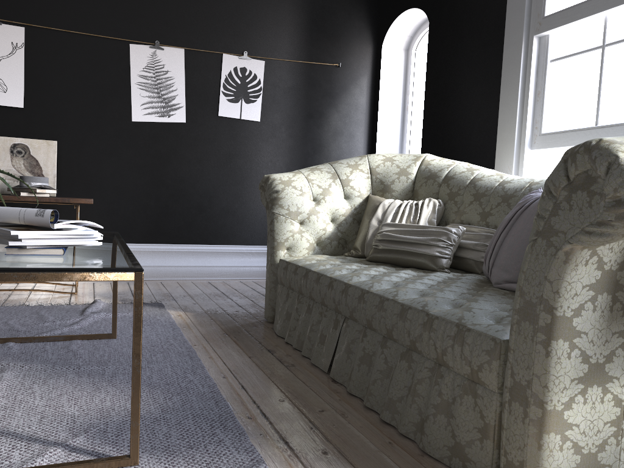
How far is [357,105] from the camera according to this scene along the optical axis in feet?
18.2

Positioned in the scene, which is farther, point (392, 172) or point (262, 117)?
point (262, 117)

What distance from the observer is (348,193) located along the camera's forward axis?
139 inches

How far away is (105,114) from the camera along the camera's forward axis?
4.65 meters

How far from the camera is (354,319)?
234 cm

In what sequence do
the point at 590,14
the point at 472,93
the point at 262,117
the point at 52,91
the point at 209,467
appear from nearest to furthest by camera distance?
the point at 209,467, the point at 590,14, the point at 472,93, the point at 52,91, the point at 262,117

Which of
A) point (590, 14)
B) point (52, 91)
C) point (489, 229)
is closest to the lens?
point (489, 229)

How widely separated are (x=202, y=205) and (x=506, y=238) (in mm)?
3339

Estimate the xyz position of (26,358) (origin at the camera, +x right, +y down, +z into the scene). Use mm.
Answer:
(-1288, 511, 2437)

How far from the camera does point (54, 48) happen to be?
446cm

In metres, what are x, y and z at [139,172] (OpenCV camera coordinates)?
(-1.53, -0.65, 4.80)

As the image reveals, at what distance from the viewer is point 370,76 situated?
5568mm

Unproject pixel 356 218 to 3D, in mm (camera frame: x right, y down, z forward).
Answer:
(288, -172, 3525)

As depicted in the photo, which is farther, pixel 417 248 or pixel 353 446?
pixel 417 248

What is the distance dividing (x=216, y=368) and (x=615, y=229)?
1783mm

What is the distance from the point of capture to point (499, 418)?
150cm

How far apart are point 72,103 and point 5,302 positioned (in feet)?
5.98

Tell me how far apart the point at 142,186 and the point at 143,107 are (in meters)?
0.70

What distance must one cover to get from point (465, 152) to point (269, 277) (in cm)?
193

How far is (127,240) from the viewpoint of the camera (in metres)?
4.81

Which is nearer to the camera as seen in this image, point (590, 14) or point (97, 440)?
point (97, 440)

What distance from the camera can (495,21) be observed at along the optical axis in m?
3.95

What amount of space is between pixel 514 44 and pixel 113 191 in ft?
11.2
